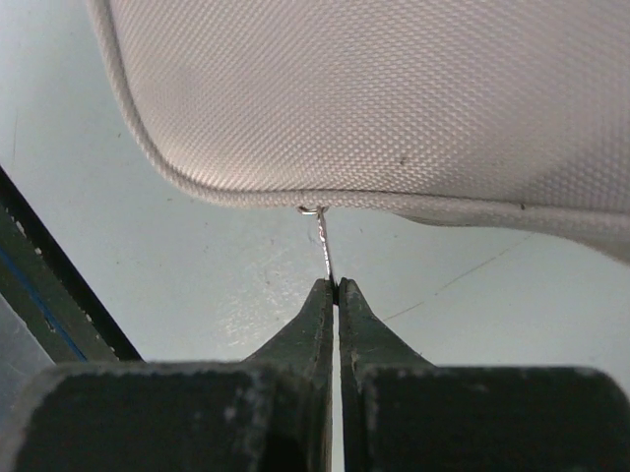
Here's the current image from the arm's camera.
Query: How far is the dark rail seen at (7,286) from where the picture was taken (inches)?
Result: About 18.1 in.
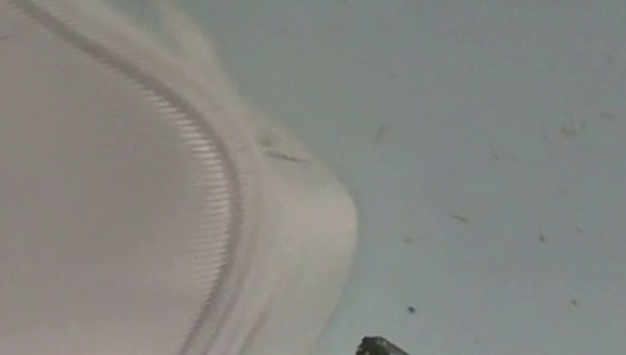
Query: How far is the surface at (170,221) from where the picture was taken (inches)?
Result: About 7.4 in.
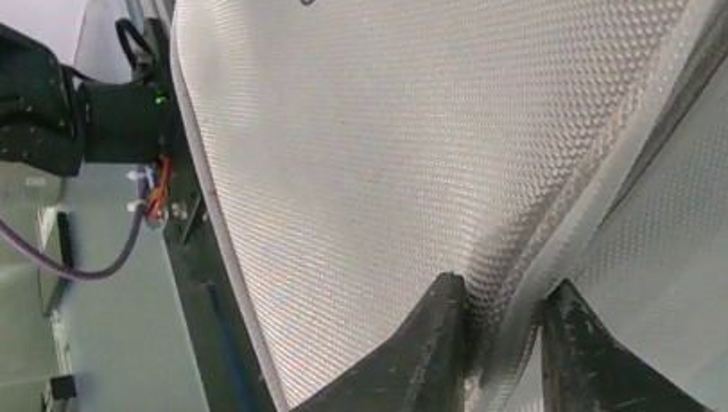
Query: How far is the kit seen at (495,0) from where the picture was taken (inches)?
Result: About 6.0 in.
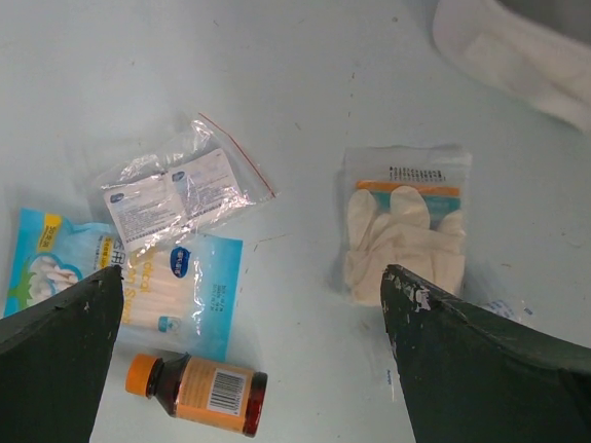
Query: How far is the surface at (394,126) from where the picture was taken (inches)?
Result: About 14.0 in.
